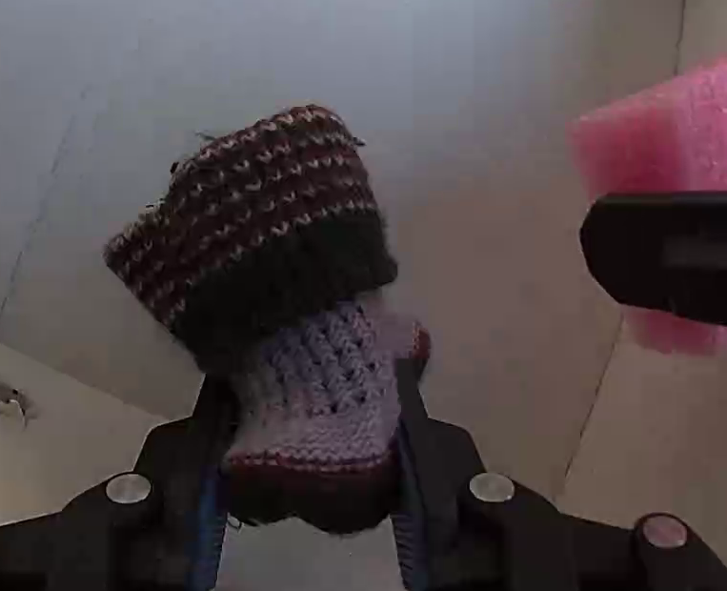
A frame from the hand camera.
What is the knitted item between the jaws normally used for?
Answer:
Keeping a foot warm
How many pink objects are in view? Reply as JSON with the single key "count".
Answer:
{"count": 1}
What distance separates the knitted sock @ (264, 249) from pixel (323, 174) (inches)?
Answer:
0.7 in
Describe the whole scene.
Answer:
A black gripper holds a knitted item with a dark striped part and a pale patterned part between its jaws. Behind it are plain, pale surfaces. At the right, a pink object sits partly behind another black gripper part.
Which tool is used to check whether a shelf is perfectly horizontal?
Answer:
A spirit level
